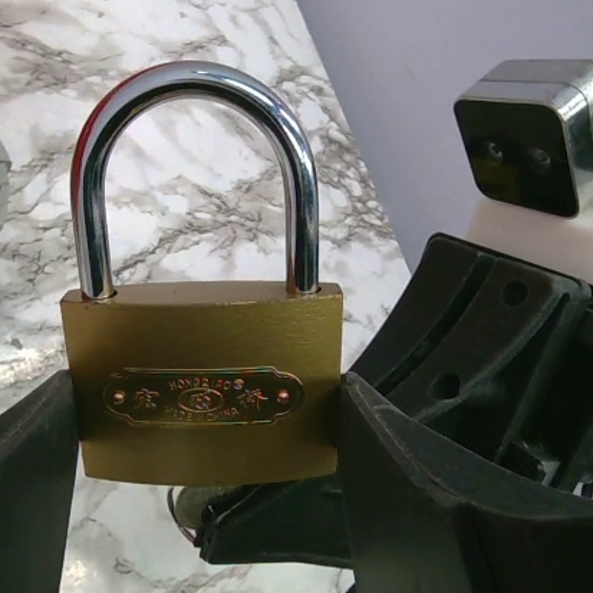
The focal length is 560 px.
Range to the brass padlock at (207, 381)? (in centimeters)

13.3 cm

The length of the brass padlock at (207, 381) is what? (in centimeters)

9.8 cm

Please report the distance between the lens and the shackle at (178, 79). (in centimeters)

11.5 cm

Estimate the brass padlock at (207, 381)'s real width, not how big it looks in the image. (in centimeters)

5.5 cm

